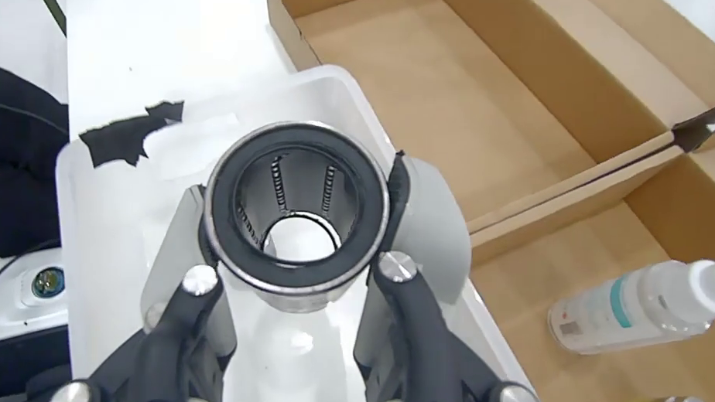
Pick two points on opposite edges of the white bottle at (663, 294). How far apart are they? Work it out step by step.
True span ≈ 3.8 cm
Edge pixels: (656, 263), (674, 340)
Span in the image = √((674 - 656)² + (340 - 263)²) = 79 px
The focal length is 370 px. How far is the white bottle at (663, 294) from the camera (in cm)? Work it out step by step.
Distance from the camera = focal length × true span / span in the image = 370 × 3.8 / 79 = 17.8 cm
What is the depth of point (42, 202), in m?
0.584
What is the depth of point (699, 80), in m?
0.370
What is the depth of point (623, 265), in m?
0.271
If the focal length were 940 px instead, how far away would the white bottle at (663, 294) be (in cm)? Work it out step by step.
Distance from the camera = focal length × true span / span in the image = 940 × 3.8 / 79 = 45.2 cm
